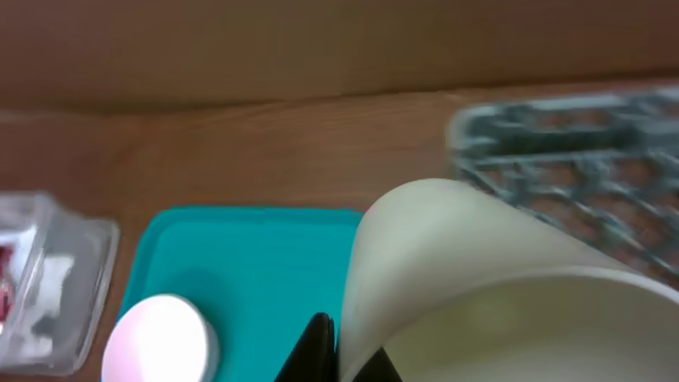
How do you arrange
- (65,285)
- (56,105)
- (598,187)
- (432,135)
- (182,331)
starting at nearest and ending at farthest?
1. (598,187)
2. (182,331)
3. (432,135)
4. (65,285)
5. (56,105)

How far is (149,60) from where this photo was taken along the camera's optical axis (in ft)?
1.500

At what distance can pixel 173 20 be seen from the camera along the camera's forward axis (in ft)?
1.292

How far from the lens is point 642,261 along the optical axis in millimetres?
337

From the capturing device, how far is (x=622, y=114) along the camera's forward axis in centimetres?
31.6

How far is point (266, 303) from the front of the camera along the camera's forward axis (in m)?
0.423

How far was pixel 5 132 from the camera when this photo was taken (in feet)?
2.153

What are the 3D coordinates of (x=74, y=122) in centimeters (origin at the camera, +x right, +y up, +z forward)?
(-42.5, 11.0, 61.8)

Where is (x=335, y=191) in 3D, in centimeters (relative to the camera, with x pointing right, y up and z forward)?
(-0.4, 0.0, 45.4)

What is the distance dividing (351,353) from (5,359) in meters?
0.565

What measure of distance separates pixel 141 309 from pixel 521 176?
1.358 ft

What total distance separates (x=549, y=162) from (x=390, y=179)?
0.526 feet

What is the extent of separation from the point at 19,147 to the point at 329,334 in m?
0.765

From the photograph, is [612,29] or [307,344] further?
[612,29]

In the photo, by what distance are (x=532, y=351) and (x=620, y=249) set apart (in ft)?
0.982

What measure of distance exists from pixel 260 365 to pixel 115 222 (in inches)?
11.36

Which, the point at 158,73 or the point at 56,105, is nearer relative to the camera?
the point at 158,73

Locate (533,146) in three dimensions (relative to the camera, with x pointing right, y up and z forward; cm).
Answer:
(18.7, 4.3, 37.4)

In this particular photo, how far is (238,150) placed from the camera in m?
0.513

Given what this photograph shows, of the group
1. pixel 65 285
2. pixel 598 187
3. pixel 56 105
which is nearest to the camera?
pixel 598 187

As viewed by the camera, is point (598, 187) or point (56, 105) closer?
point (598, 187)

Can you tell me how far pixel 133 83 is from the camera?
50.8 centimetres

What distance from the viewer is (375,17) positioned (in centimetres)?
37.3
